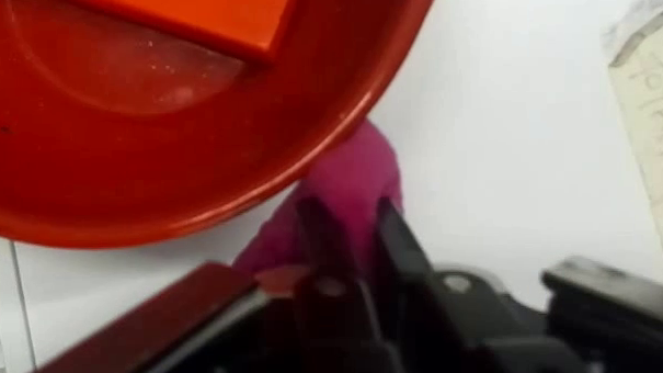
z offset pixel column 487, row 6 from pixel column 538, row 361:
5.7 in
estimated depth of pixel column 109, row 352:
4.1 in
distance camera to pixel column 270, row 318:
5.0 in
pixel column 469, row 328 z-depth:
4.8 in
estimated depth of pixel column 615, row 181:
10.2 in
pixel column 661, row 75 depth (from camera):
10.2 in
